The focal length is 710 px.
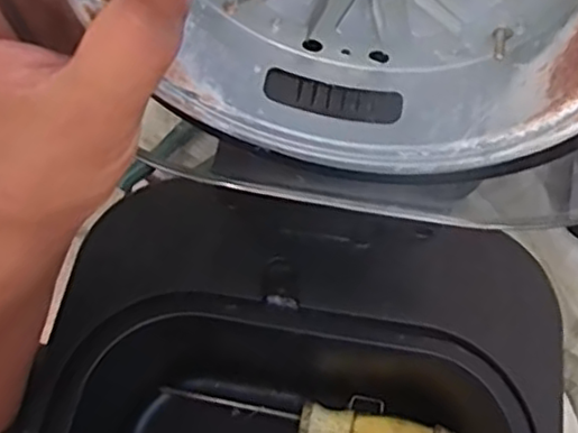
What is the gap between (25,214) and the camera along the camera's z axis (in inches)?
10.41

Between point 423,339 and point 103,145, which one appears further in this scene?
point 423,339

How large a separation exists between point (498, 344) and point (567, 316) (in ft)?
0.485

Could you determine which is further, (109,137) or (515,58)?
(515,58)

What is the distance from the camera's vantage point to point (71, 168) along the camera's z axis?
0.835ft

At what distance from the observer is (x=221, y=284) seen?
1.332ft

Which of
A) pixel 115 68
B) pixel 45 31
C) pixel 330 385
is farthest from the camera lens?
pixel 330 385

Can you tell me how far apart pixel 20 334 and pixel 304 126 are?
15.9 cm

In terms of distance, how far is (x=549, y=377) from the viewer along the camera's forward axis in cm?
38.1

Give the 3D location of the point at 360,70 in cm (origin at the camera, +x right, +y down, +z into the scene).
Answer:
(3.2, -6.5, 31.7)

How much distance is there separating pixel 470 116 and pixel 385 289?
0.474ft

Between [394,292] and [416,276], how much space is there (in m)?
0.017

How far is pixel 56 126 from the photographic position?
0.246 m

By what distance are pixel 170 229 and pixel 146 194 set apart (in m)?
0.028

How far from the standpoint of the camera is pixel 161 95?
11.29 inches

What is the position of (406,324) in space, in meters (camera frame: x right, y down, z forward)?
(0.066, 0.061, 0.396)

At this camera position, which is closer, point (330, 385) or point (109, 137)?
point (109, 137)

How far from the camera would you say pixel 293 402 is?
48.3 cm

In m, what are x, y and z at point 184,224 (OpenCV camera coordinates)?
(-0.060, 0.005, 0.418)

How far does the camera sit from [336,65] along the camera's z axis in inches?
12.57

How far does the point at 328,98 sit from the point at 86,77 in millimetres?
111

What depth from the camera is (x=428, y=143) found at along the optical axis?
296 mm

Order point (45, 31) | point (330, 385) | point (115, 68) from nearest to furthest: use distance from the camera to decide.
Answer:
1. point (115, 68)
2. point (45, 31)
3. point (330, 385)
